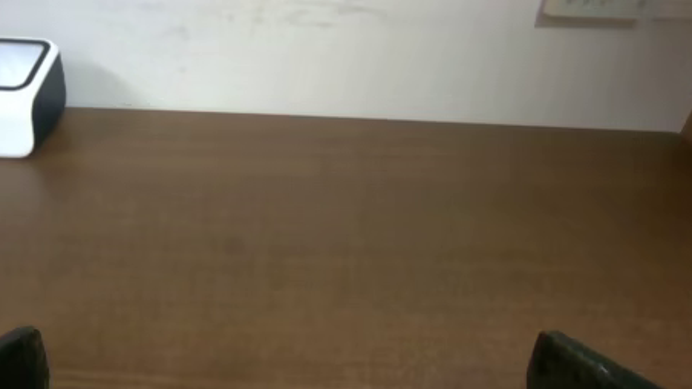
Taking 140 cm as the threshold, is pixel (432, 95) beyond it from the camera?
No.
